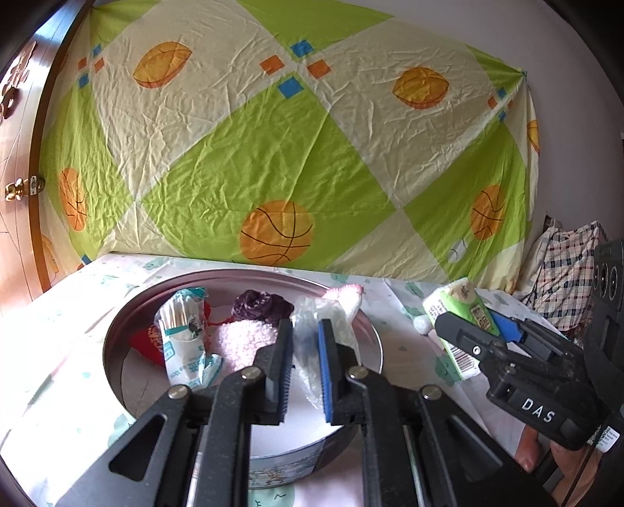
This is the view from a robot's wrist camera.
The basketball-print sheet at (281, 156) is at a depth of 40.9 cm.
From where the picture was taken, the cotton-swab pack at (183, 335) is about 18.5 cm away.
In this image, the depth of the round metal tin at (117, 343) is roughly 17.1 cm.
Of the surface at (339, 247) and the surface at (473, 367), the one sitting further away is the surface at (339, 247).
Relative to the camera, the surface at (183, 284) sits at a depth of 28.7 cm.
